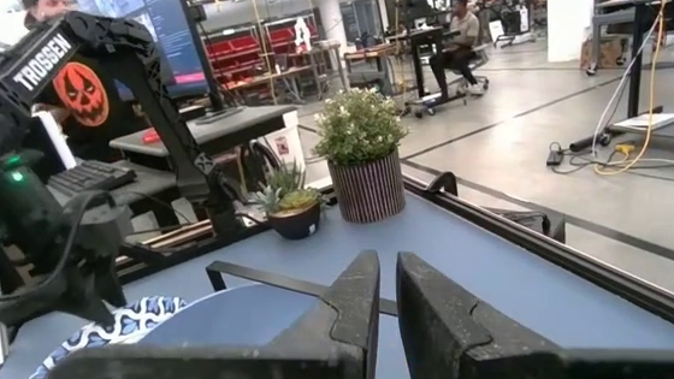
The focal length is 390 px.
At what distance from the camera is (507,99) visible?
4.617 meters

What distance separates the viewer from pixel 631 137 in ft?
9.077

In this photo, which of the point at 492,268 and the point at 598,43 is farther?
the point at 598,43

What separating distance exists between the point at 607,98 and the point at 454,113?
155.0cm

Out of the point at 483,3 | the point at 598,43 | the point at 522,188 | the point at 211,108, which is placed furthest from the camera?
the point at 483,3

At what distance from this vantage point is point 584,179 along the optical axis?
2.502m

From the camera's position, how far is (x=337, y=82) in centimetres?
536.3

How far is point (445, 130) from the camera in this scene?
4.054 m

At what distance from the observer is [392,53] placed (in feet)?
16.361

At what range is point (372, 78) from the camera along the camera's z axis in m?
5.264

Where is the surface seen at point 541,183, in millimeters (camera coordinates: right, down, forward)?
(1388, -40, 2593)

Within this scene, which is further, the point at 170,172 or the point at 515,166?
the point at 515,166

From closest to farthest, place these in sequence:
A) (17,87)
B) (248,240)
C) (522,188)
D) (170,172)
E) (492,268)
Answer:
1. (17,87)
2. (492,268)
3. (248,240)
4. (170,172)
5. (522,188)

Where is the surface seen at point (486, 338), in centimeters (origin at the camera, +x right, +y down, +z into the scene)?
(2.3, 2.3, 5.9)

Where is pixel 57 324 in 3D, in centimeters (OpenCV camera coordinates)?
(-45.7, 22.1, 64.3)

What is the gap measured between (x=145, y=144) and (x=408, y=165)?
2551 mm

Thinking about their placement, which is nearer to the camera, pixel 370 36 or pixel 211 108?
pixel 211 108

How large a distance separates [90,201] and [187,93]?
2.578 feet

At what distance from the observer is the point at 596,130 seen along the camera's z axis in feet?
10.478

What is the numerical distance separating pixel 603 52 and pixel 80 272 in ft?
19.148

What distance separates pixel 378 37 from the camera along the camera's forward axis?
5.169m

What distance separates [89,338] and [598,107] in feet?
14.526

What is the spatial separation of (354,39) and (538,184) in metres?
3.427
